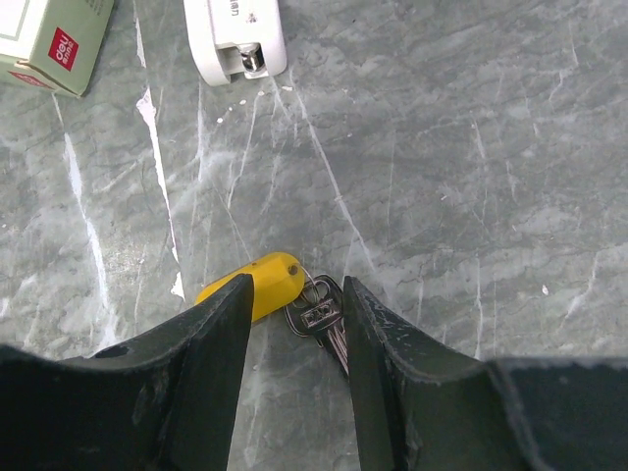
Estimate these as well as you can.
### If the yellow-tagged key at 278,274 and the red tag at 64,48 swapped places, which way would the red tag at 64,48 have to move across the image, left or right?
right

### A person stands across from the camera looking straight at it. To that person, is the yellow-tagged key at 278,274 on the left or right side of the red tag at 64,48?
left

